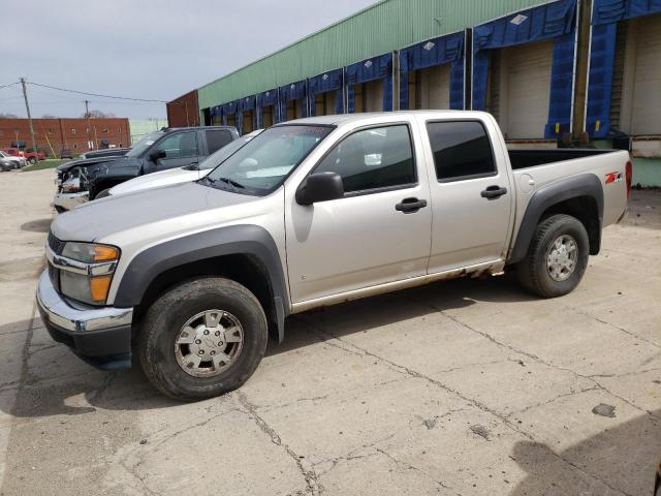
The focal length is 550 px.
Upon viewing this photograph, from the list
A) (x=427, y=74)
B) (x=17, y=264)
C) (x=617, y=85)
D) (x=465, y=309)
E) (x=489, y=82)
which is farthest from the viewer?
(x=427, y=74)

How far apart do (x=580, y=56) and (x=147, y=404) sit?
13210mm

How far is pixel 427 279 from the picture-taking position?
4512 mm

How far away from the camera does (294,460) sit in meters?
2.92

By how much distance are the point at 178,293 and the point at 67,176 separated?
28.1 ft

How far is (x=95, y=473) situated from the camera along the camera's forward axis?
2.87 meters

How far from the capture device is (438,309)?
16.8 feet

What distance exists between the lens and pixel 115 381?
3932mm

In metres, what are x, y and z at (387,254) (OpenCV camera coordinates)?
(0.44, 0.05, 4.20)

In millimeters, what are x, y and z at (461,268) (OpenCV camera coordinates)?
(1122, 173, 4688)

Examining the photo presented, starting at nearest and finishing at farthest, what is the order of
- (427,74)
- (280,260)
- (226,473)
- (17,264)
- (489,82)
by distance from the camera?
(226,473), (280,260), (17,264), (489,82), (427,74)

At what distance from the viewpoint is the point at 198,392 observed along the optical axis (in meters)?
3.52

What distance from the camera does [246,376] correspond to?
145 inches

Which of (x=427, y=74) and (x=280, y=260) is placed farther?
(x=427, y=74)

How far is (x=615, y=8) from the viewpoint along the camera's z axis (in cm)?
1195

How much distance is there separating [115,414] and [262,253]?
4.54 feet

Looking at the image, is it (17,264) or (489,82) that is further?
(489,82)

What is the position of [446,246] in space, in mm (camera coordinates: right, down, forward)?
(957, -13, 4496)

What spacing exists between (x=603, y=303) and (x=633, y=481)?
2.75m

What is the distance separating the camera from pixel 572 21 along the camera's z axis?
1301 centimetres

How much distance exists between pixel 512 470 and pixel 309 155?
7.95 feet

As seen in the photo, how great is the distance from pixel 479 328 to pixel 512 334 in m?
0.28
